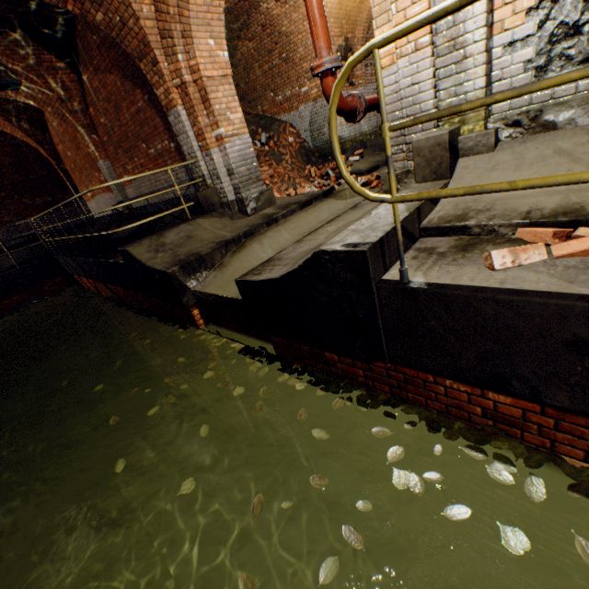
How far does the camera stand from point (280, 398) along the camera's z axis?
4770mm

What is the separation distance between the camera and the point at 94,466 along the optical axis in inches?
325

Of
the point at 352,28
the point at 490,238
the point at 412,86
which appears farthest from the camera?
the point at 352,28

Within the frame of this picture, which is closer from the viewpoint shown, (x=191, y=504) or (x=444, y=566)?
(x=444, y=566)

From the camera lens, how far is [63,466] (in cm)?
870

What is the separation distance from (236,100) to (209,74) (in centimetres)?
63

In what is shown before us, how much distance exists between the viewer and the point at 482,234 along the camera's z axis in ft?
7.36

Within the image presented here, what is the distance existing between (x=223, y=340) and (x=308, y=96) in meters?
8.75

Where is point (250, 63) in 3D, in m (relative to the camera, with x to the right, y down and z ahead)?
(-1.43, -7.56, 9.62)

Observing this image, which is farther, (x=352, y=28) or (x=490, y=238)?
(x=352, y=28)

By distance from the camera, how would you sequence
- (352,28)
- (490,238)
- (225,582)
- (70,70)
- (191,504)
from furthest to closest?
(352,28), (70,70), (191,504), (225,582), (490,238)

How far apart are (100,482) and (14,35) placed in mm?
10585

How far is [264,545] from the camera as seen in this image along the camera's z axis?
16.7 feet

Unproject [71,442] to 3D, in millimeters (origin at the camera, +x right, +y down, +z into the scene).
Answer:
(-7087, 4690, 9352)

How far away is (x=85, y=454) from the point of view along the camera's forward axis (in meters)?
8.77

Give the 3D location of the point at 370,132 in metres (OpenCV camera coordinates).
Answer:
(2.63, -5.62, 10.19)

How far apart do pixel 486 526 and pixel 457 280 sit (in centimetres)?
254

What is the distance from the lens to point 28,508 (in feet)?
25.6

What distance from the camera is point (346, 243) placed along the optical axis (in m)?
2.13

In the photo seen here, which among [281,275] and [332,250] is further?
[281,275]

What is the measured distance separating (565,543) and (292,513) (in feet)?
13.7

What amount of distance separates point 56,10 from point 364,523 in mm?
11258

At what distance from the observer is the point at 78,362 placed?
1128cm
